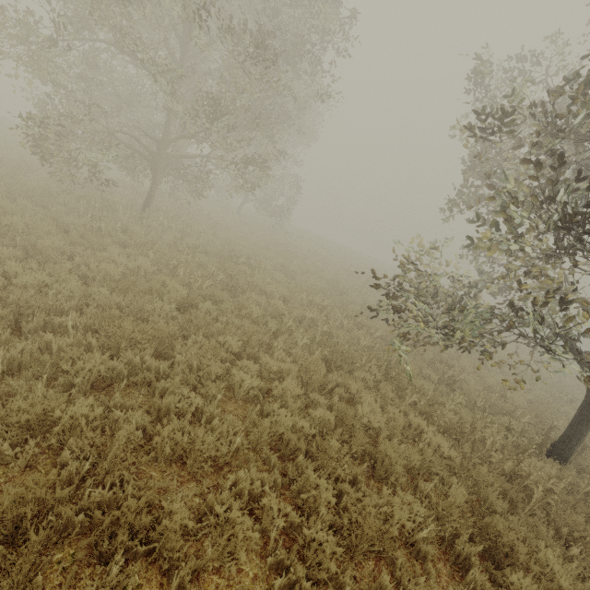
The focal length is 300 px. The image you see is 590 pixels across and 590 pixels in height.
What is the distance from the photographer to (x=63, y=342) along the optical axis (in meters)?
4.59

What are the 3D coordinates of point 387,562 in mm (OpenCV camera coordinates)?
(1206, 3486, 3840)

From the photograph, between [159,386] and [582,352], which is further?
[582,352]

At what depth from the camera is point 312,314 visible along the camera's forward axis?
9.71 metres

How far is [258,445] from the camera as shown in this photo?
4586 mm

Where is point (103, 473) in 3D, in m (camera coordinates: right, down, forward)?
(-2.13, 1.98, 3.28)

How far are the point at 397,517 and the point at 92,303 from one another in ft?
21.4

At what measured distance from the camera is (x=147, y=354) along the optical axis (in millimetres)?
5129

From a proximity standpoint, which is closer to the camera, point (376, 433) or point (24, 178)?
point (376, 433)

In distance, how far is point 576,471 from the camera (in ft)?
26.4

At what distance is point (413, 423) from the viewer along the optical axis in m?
6.44

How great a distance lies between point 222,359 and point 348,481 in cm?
320

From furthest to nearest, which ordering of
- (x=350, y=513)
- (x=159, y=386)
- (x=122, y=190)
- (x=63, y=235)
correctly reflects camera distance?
(x=122, y=190) → (x=63, y=235) → (x=159, y=386) → (x=350, y=513)

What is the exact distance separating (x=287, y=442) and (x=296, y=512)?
0.99m

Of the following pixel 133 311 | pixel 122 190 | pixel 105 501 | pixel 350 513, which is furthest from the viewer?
pixel 122 190

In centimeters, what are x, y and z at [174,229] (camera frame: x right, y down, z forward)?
(-536, -294, 1314)

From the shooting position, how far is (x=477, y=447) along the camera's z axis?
671cm

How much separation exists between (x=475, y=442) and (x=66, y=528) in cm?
747

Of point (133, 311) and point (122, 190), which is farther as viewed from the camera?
point (122, 190)

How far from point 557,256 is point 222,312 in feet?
22.6

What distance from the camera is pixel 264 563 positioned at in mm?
3275

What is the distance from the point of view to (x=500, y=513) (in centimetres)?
507

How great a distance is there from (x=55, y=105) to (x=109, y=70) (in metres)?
2.83
